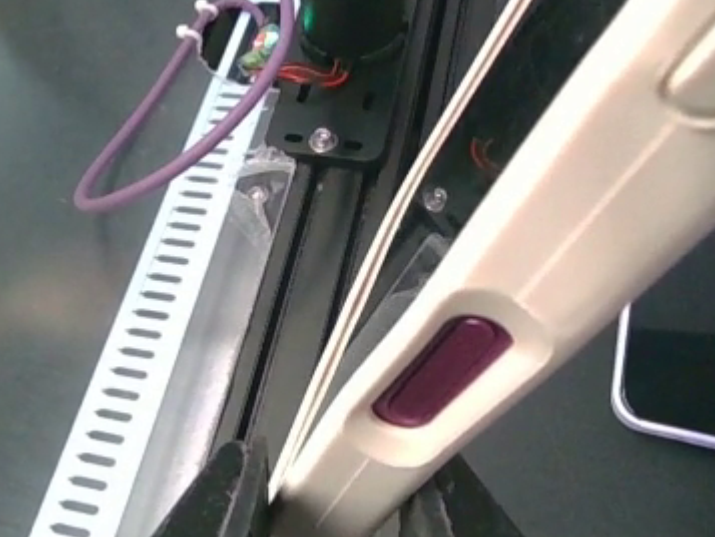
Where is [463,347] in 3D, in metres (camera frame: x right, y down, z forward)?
(0.008, 0.006, 0.064)

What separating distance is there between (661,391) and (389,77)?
0.23 meters

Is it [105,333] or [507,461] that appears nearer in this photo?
[507,461]

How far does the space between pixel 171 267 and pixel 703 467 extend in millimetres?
274

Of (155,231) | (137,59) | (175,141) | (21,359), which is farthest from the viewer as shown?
(137,59)

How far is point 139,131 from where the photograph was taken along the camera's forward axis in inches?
18.64

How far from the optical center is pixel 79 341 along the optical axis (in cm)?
40.2

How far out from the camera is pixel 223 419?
37.8 cm

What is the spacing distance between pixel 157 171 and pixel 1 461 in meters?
0.18

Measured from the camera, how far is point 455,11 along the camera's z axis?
1.677 feet

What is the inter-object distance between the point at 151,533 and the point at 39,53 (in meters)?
0.33

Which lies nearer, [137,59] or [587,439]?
[587,439]

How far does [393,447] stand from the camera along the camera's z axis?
7.6 centimetres

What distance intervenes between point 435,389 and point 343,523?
0.02 m

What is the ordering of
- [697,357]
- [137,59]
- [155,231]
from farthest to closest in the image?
1. [137,59]
2. [155,231]
3. [697,357]

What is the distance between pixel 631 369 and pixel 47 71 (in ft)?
1.31

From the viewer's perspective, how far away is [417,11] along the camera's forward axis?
1.666 ft

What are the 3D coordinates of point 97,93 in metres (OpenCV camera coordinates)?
(-0.168, -0.113, 0.491)

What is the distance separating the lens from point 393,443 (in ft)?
0.25

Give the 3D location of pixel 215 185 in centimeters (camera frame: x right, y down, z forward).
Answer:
(-8.2, -4.8, 44.9)

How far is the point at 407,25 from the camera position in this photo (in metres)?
0.48

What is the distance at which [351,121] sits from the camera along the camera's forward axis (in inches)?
17.90

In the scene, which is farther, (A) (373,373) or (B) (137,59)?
(B) (137,59)
